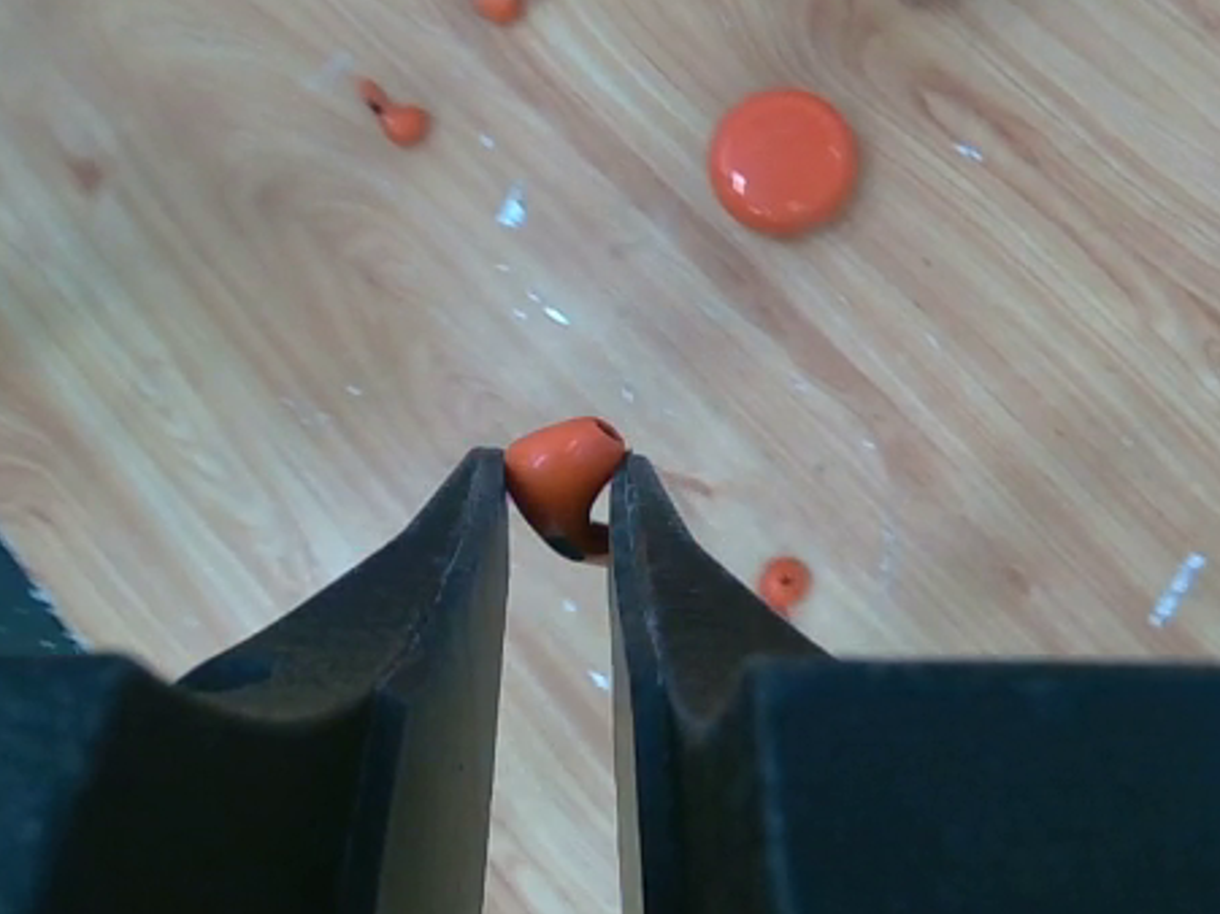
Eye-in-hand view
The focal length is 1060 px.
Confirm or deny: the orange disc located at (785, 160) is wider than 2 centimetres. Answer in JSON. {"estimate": true}
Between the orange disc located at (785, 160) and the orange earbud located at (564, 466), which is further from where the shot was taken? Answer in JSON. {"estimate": "orange disc"}
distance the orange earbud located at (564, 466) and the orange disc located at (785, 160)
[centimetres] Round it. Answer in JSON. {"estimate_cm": 24}
